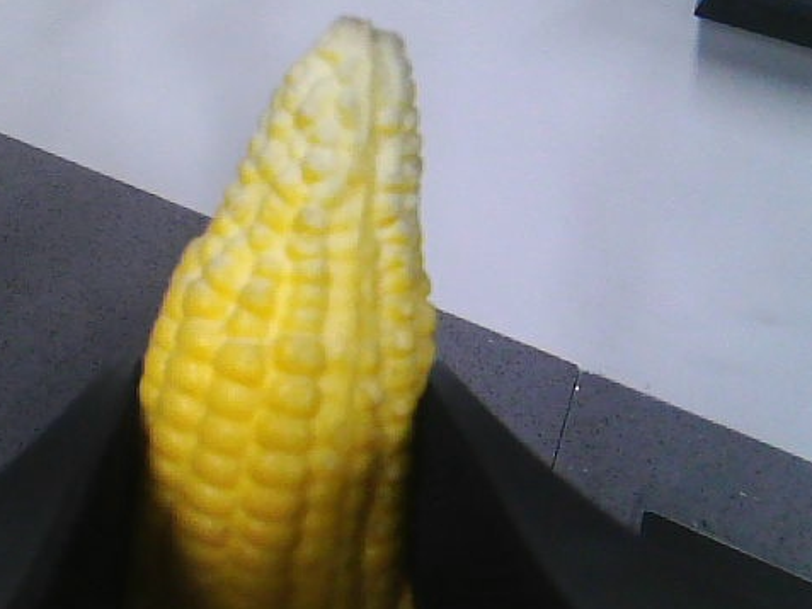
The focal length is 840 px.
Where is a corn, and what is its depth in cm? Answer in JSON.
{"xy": [291, 349], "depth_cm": 9.1}
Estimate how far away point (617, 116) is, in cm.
53.5
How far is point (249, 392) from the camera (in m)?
0.091
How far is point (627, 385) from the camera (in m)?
0.640
